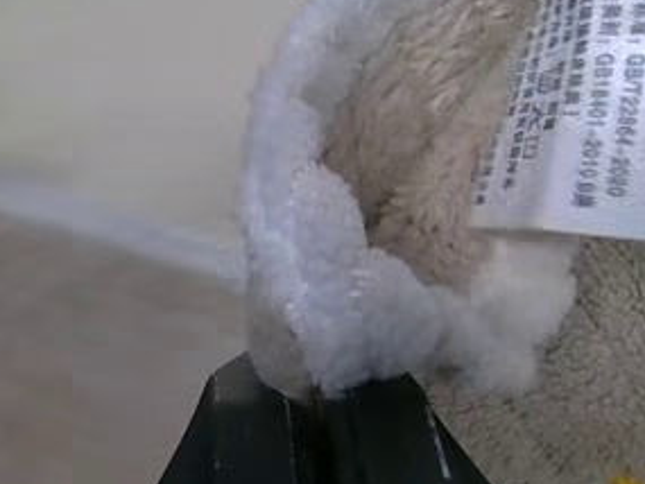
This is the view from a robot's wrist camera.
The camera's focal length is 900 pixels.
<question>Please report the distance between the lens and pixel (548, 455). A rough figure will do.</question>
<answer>10 cm or so.</answer>
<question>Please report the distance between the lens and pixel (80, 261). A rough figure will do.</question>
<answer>26 cm or so.</answer>
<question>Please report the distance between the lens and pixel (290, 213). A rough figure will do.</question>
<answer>8 cm or so.</answer>
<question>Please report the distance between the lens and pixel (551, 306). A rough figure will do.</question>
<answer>10 cm or so.</answer>
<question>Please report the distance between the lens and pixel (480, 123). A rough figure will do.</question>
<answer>10 cm or so.</answer>
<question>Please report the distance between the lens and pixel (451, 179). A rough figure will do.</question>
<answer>10 cm or so.</answer>
